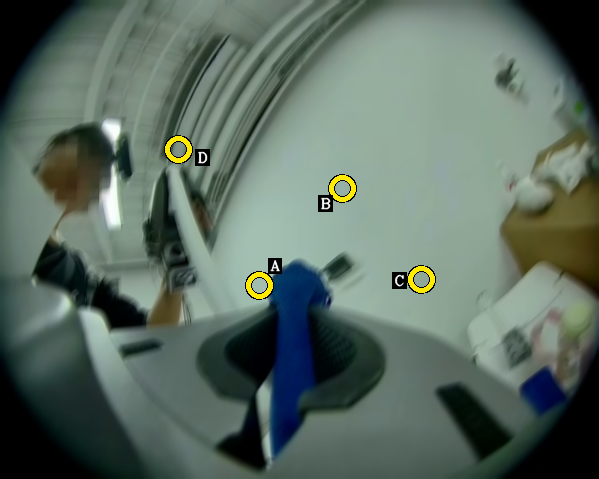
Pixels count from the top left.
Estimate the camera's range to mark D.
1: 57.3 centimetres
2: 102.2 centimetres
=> 2: 102.2 centimetres
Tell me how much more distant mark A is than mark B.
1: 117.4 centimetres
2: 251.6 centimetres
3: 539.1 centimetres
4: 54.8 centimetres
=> 4: 54.8 centimetres
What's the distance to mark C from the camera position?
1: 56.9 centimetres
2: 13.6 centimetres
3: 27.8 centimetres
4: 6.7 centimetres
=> 1: 56.9 centimetres
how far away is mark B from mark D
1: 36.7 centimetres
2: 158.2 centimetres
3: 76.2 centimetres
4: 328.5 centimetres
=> 2: 158.2 centimetres
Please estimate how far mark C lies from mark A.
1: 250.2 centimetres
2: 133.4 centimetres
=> 2: 133.4 centimetres
